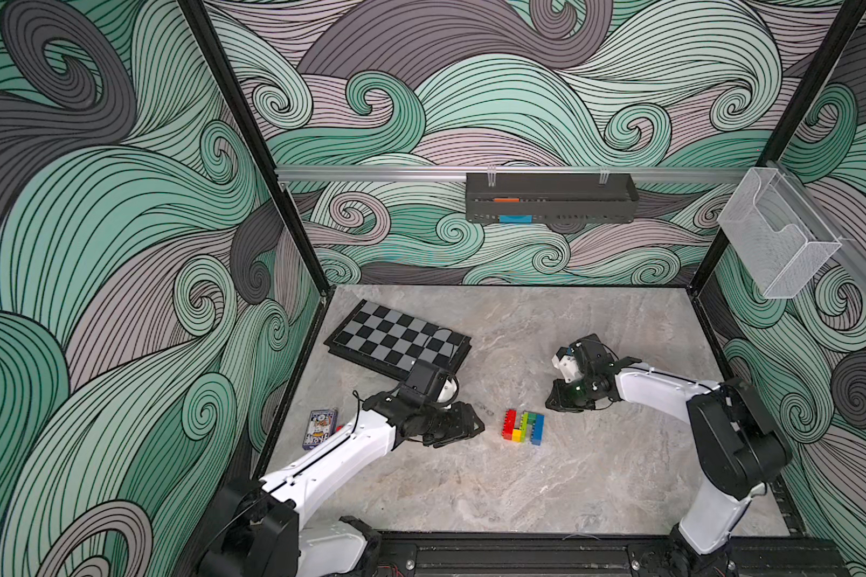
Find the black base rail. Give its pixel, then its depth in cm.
(417, 563), 75.2 cm
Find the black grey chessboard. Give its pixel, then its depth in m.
(382, 338), 1.064 m
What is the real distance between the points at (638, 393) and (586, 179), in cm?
56.5
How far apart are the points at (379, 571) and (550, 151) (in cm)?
97.0
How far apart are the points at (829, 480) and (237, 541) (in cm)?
102.9
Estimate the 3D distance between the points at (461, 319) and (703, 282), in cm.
76.6
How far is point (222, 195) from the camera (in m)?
0.815
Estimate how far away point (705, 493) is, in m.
0.569
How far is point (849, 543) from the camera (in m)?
0.746
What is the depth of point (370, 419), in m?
0.577
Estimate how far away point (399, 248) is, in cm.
116.9
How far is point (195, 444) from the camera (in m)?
0.739
